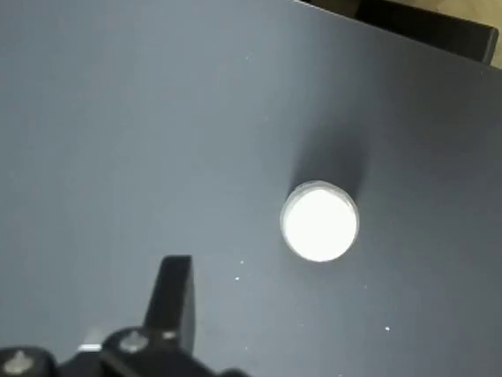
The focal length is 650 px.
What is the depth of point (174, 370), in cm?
10.6
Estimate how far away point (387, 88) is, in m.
0.483
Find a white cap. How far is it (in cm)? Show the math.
Position in the image: (319, 220)
Edges: (286, 199), (352, 243)
Apparent size = √((352 − 286)² + (243 − 199)²) = 79 px
Real size ≈ 4.7 cm
Distance = focal length × real size ÷ apparent size = 650 × 4.7 ÷ 79 = 38.7 cm
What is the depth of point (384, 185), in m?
0.489
